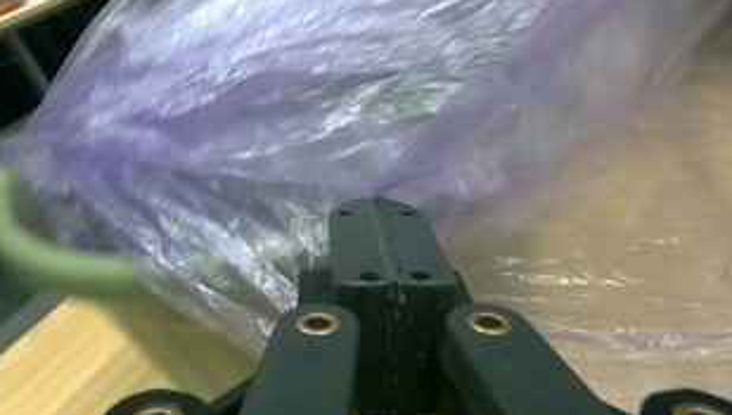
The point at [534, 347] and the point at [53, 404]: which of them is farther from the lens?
point at [53, 404]
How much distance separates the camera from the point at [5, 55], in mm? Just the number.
1740
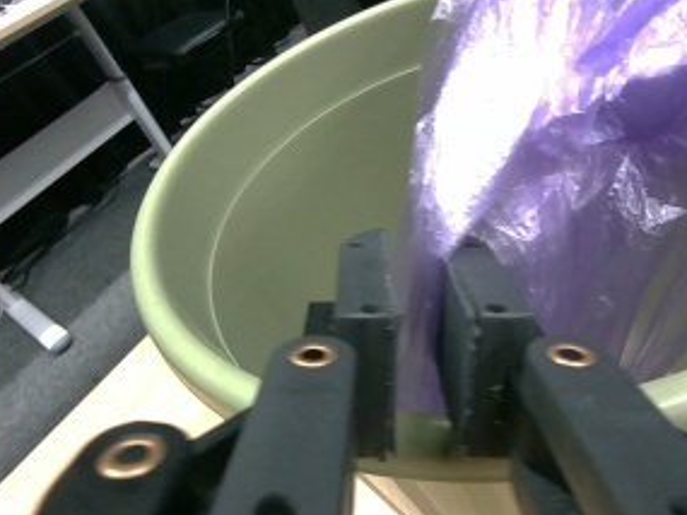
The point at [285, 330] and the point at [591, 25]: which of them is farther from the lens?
point at [285, 330]
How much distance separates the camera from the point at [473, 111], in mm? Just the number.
117
